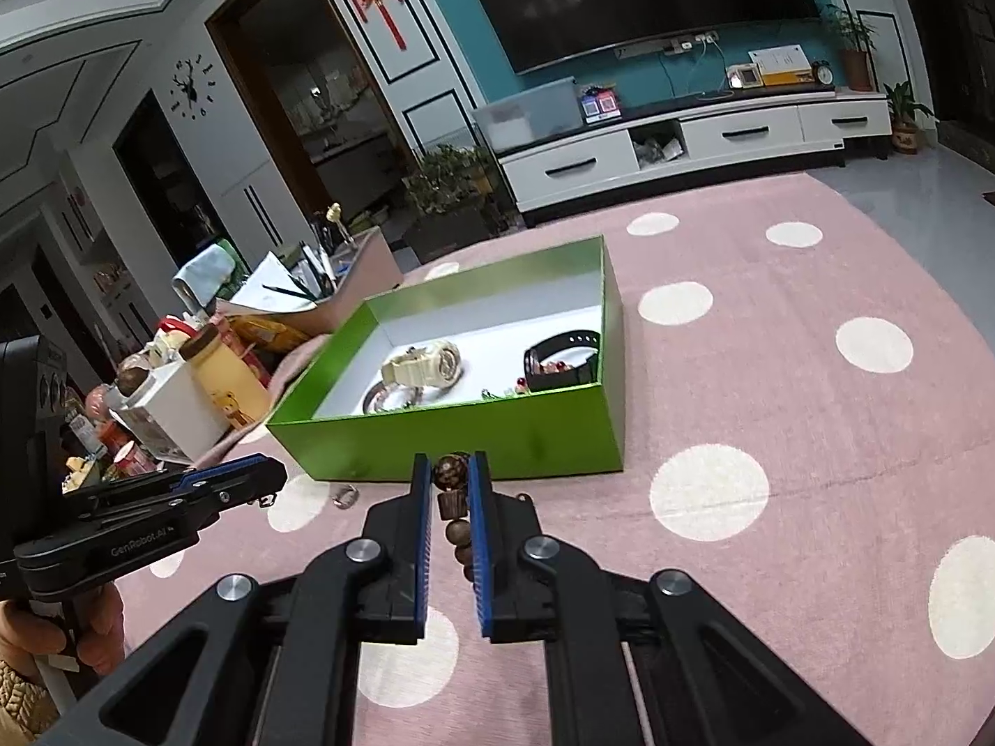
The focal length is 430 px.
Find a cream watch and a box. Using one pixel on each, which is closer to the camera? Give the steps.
Cream watch: pixel (437, 364), depth ≈ 38.1 cm
Box: pixel (542, 113), depth ≈ 163.9 cm
Comparison: 38.1 < 163.9
Answer: cream watch
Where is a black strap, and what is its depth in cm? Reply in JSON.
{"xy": [584, 336], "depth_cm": 34.9}
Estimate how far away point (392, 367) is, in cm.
39.9
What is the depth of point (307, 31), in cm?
300.4
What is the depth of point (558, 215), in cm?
191.6
